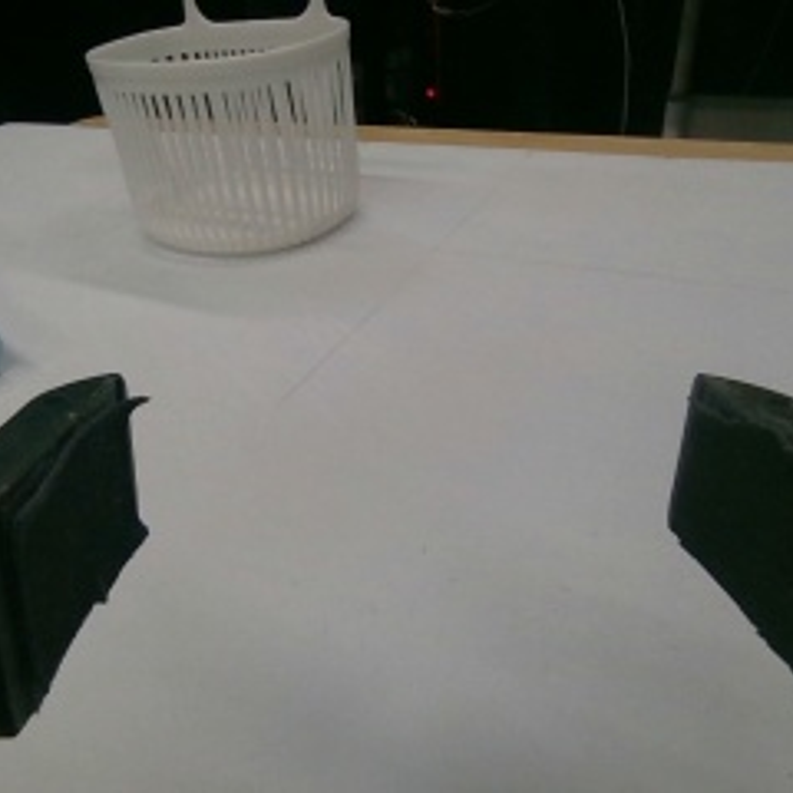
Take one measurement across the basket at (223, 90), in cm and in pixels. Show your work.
True span ≈ 11.6 cm
Edge pixels: (115, 134), (352, 118)
Span in pixels = √((352 − 115)² + (134 − 118)²) = 238 px
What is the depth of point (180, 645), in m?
0.18
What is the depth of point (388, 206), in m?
0.40
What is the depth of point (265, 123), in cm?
31.9
